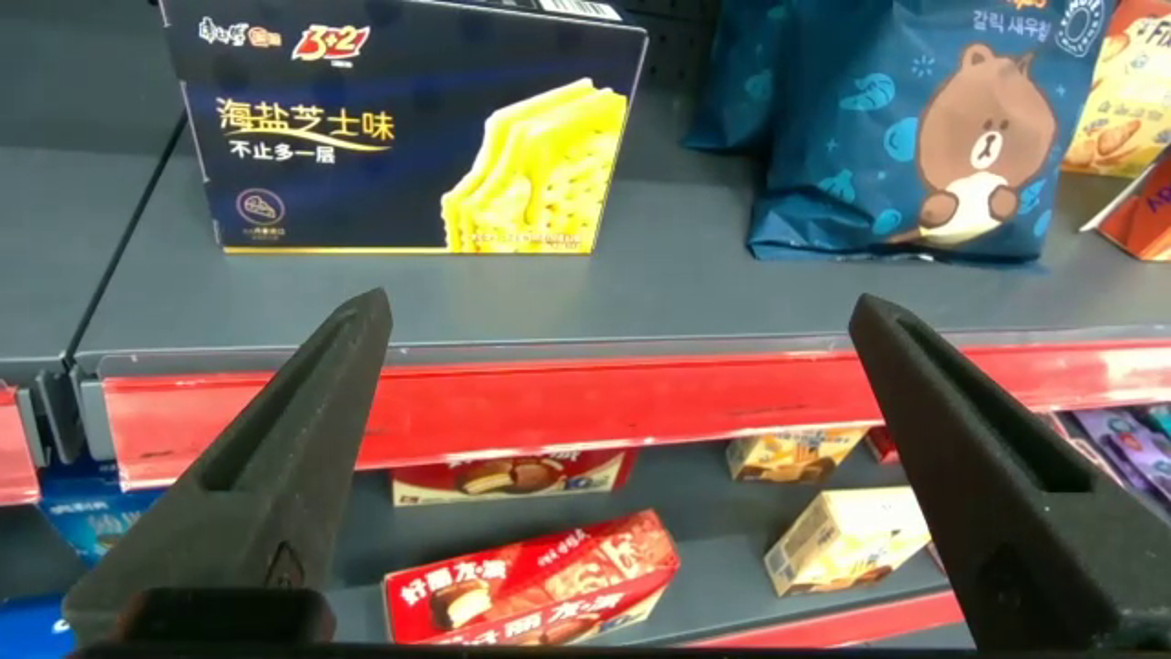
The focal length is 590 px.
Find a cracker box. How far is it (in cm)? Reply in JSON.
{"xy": [405, 127], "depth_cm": 23.2}
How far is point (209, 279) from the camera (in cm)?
23.7
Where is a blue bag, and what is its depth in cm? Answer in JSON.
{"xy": [915, 127], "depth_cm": 30.4}
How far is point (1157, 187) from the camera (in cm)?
42.8
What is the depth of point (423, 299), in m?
0.252
